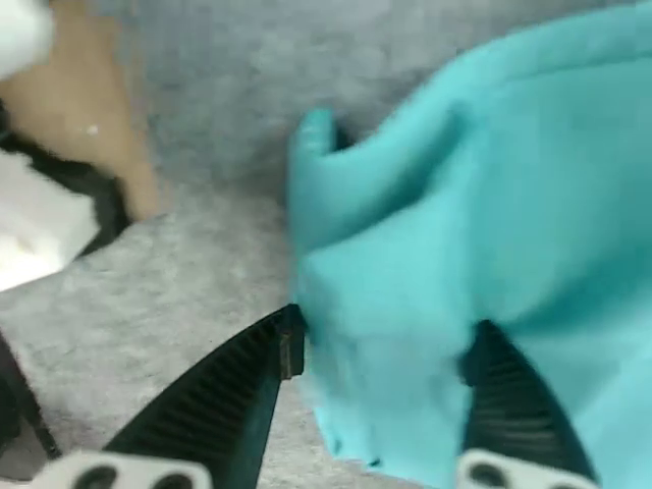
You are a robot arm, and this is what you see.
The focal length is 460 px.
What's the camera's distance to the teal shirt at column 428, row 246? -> Approx. 9.6 cm
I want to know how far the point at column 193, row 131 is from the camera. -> Approx. 9.0 cm
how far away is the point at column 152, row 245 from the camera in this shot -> Approx. 11.1 cm
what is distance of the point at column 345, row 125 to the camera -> Approx. 8.5 cm
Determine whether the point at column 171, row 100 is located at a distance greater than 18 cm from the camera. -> No
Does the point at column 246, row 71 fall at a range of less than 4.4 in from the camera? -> Yes
